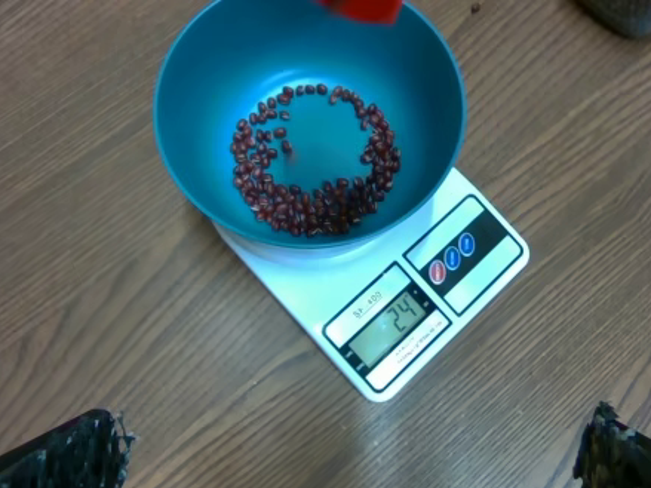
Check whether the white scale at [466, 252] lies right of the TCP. yes
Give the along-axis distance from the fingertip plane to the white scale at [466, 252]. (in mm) 226 mm in the pointing direction.
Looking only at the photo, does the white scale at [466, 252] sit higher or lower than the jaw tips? In the photo, the white scale at [466, 252] appears higher than the jaw tips.
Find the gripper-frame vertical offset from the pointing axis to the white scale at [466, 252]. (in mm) It's 62 mm down in the gripper's frame.
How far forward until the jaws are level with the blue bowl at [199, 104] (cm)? Still 23.0 cm.
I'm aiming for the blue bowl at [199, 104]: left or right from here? From what I can see, left.
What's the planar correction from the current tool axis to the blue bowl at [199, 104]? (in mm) Shift 94 mm left and 33 mm up.
